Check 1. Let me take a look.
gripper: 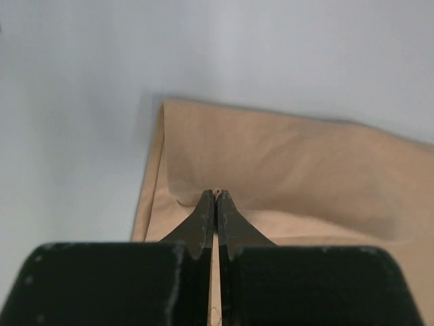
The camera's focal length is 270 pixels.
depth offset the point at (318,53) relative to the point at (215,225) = 11.8cm
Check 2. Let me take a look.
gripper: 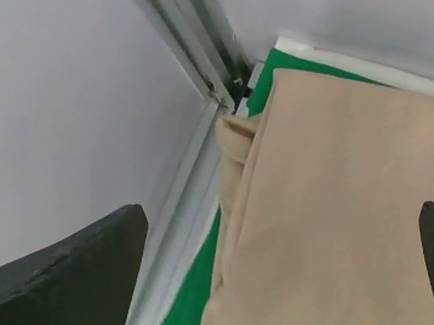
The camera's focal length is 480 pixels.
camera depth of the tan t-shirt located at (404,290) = 21.5cm
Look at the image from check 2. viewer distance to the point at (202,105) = 37.2cm
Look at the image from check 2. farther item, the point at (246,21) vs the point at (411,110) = The point at (246,21)
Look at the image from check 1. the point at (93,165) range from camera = 19.5cm
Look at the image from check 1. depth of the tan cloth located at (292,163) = 21.5cm
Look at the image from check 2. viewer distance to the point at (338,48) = 27.6cm
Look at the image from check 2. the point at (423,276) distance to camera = 21.4cm
